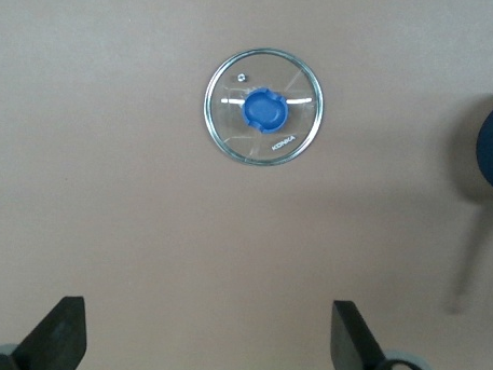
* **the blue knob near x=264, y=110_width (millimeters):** 60
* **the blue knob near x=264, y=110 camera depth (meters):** 0.57
